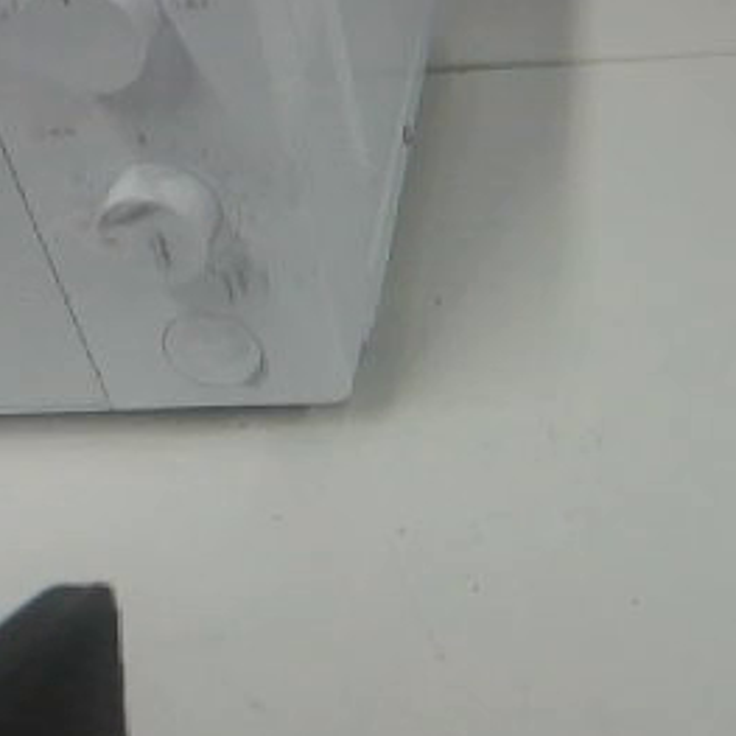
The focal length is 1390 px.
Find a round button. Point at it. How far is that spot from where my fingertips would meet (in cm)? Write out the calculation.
Where the fingertips would meet: pixel (514, 679), depth ≈ 12.0 cm
Round button: pixel (211, 351), depth ≈ 50.2 cm
Ahead = object depth − fingertip depth = 50.2 − 12.0 = 38.2 cm
Right of the fingertips ≈ -10.8 cm
Down from the fingertips ≈ -1.9 cm
Total distance = √(ahead² + right² + down²) = √(38.2² + (-10.8)² + (-1.9)²) = 39.7 cm
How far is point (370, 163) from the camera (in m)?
0.557
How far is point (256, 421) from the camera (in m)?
0.539
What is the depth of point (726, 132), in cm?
64.9
